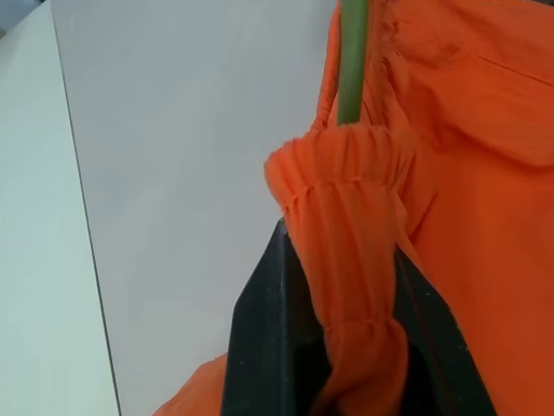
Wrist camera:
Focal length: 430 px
Q1. depth from camera for the spot at pixel (492, 37)
Measure in metres. A rough figure will do.
A1. 0.20

Q2. What's the range from the camera to the spot at pixel (93, 186)? Measure in metres. A rough figure will do.
A2. 0.42

Q3. distance camera the spot at pixel (402, 320)
Measure in metres. A rough figure will do.
A3. 0.06

Q4. What's the z-distance of the spot at pixel (457, 145) from the camera? Measure in metres. A rough figure will do.
A4. 0.20

Q5. Let me know the depth of the spot at pixel (296, 175). Measure in metres. A rough figure will do.
A5. 0.07

Q6. Between the spot at pixel (309, 149) and the spot at pixel (336, 367), how far is it? Measure in metres. A rough figure will do.
A6. 0.03

